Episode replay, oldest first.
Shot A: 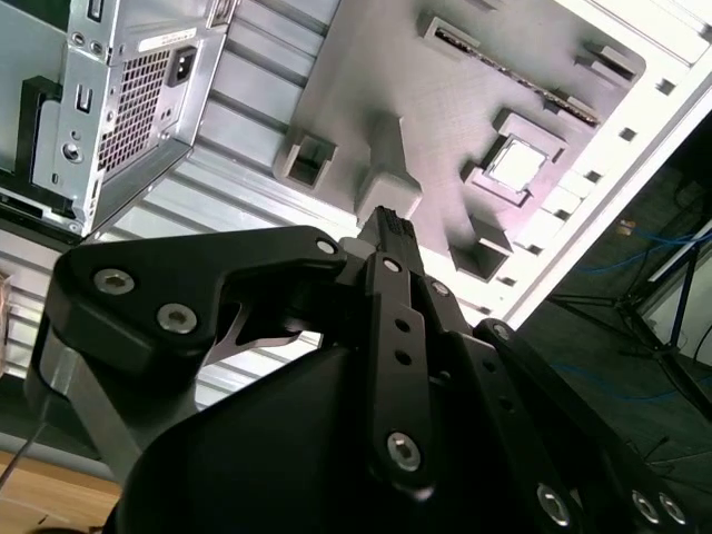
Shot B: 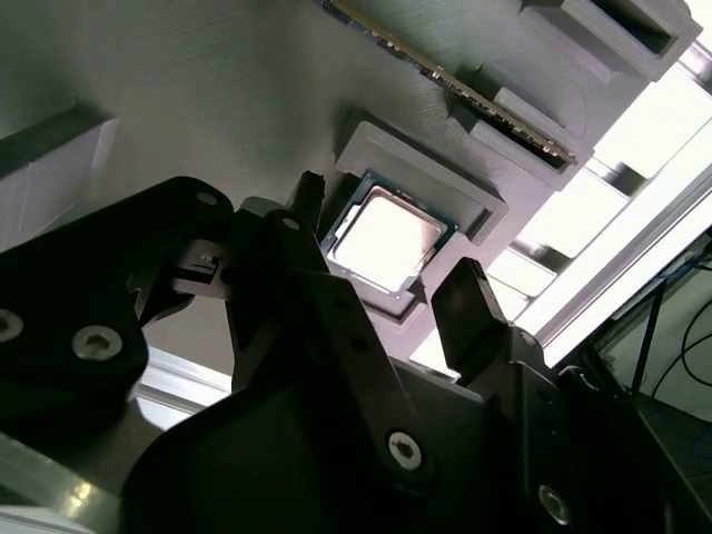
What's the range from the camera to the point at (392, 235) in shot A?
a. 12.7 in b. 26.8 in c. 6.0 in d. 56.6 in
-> c
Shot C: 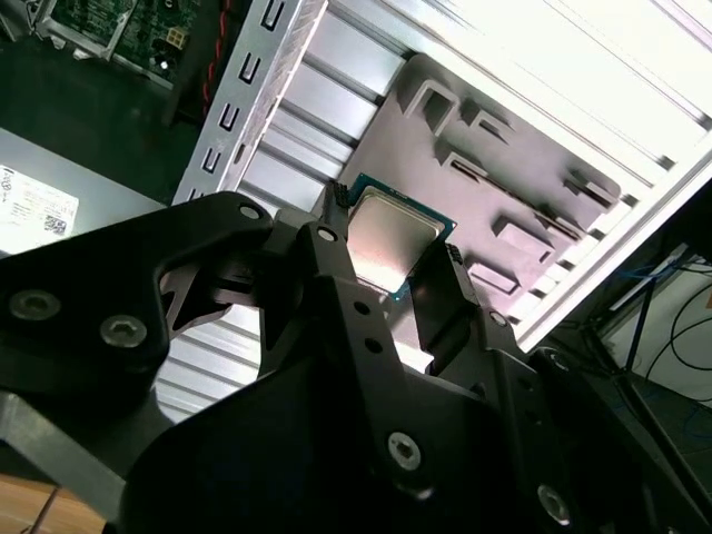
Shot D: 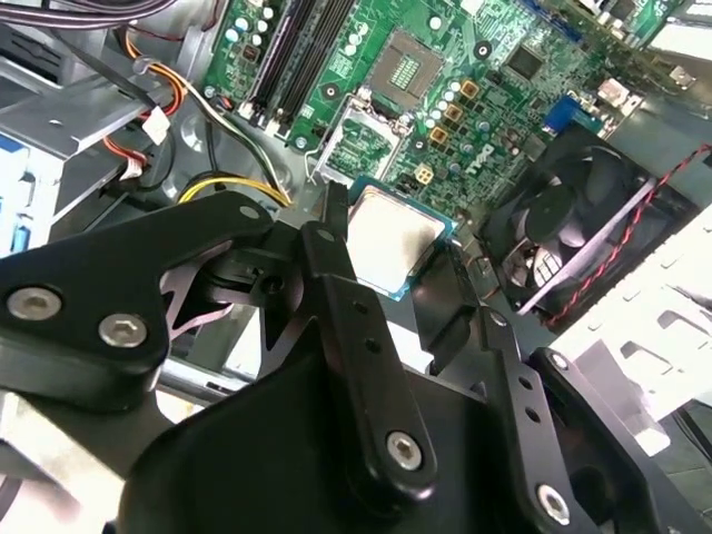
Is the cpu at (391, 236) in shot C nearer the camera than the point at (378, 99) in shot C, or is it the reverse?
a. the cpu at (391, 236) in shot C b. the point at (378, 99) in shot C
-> a
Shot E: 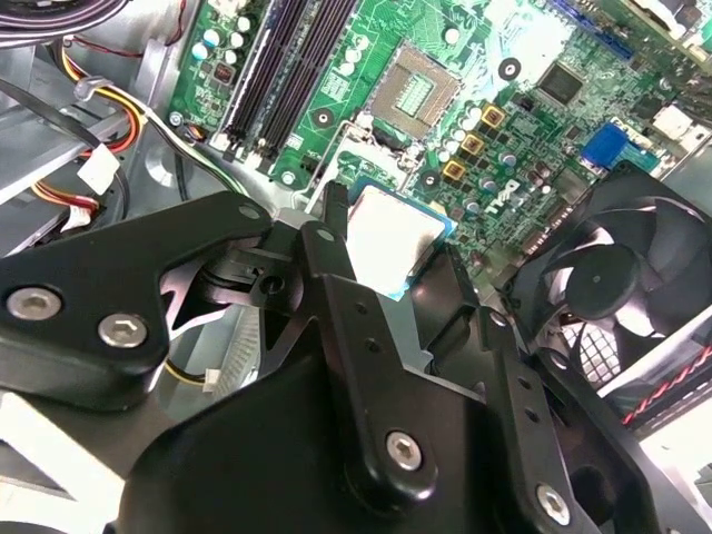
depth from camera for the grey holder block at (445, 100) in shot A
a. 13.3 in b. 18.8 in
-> a
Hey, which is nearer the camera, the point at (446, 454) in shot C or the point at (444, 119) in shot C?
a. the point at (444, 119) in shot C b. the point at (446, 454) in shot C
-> b
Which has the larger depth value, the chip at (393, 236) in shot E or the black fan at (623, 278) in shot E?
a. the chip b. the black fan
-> b
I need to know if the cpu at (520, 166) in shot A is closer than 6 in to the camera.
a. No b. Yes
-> a
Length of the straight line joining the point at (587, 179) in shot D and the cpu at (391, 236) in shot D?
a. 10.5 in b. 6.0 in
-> b
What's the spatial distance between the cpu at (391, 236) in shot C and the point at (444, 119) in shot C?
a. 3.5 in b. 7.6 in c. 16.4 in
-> b
